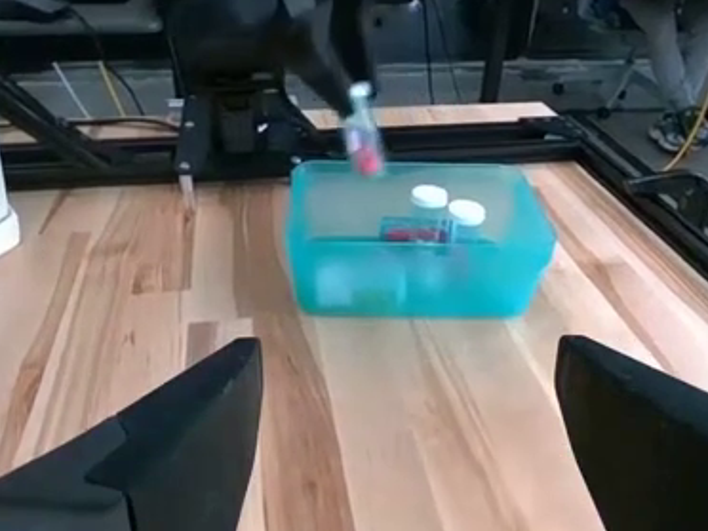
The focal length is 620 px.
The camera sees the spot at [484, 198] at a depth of 47.6 centimetres.
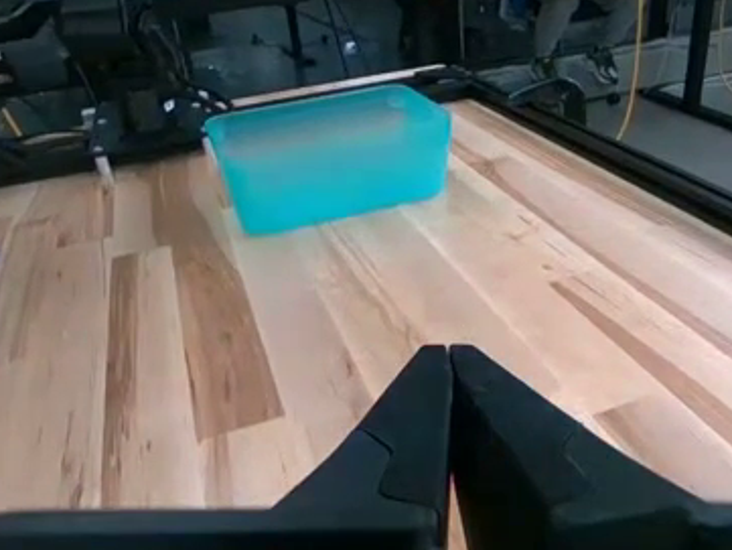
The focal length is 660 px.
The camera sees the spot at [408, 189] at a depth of 51.4 centimetres.
